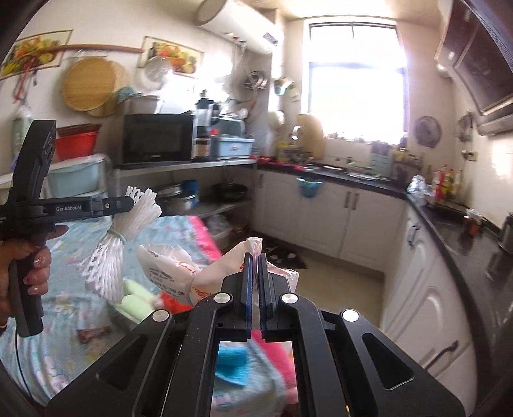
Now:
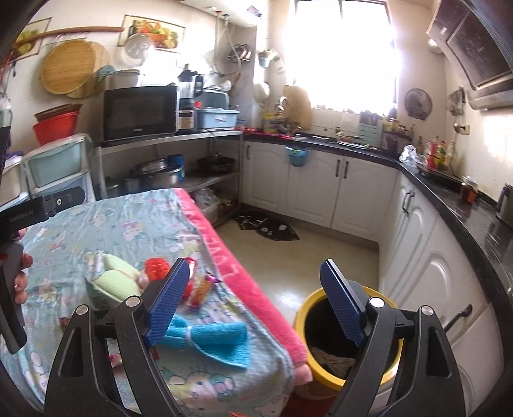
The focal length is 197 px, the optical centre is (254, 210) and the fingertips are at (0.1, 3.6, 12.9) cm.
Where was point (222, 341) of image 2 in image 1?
[225, 362]
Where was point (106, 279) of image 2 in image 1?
[127, 303]
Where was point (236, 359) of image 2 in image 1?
[236, 377]
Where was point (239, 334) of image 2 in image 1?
[240, 357]
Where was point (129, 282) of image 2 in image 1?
[147, 306]
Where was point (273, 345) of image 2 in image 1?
[269, 368]
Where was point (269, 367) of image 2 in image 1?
[264, 386]
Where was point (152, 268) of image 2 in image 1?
[167, 295]
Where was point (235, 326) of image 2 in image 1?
[238, 351]
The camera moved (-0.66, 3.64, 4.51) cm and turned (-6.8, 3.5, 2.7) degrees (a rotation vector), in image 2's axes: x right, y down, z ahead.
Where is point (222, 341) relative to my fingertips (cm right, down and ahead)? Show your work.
Same point in image 1: (225, 362)
Lens distortion: too large to triangulate
Depth ≈ 22.3 cm
Right of the camera ≈ -4.5 cm
Down from the camera ≈ 17.8 cm
Offset = (right, down, depth) − fingertips = (-4.5, 17.8, 22.3) − (0.1, 3.6, 12.9) = (-4.6, 14.2, 9.4) cm
Between the fingers? no
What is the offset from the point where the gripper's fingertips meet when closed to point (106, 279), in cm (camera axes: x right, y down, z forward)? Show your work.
Same point in image 1: (127, 303)
Lens distortion: too large to triangulate
Depth ≈ 22.3 cm
Right of the camera ≈ -22.6 cm
Down from the camera ≈ 10.6 cm
Offset = (right, down, depth) − fingertips = (-22.6, 10.6, 22.3) − (0.1, 3.6, 12.9) = (-22.7, 7.0, 9.4) cm
Between the fingers? no
